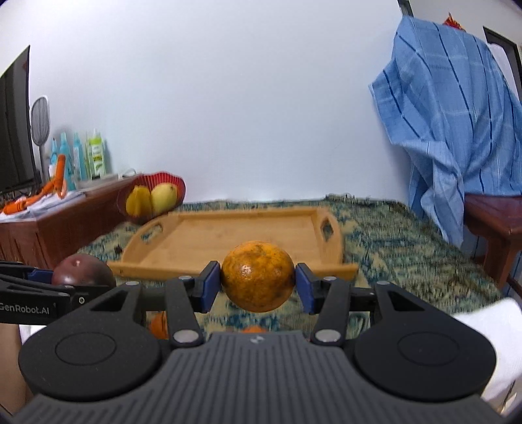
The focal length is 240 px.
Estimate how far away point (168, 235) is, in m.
0.479
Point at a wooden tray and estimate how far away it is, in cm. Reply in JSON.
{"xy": [176, 245], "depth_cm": 43.2}
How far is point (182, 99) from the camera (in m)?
0.780
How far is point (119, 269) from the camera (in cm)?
33.1
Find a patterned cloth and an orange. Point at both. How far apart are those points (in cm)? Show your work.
Patterned cloth: at (401, 249), depth ≈ 36.2 cm
Orange: at (258, 271), depth ≈ 12.5 cm
Gap across the image ≈ 24.8 cm
Depth gap = 36.2 - 12.5 = 23.7 cm
Straight-line distance = sqrt(gap across the image^2 + depth gap^2) = sqrt(24.8^2 + 23.7^2) = 34.3 cm
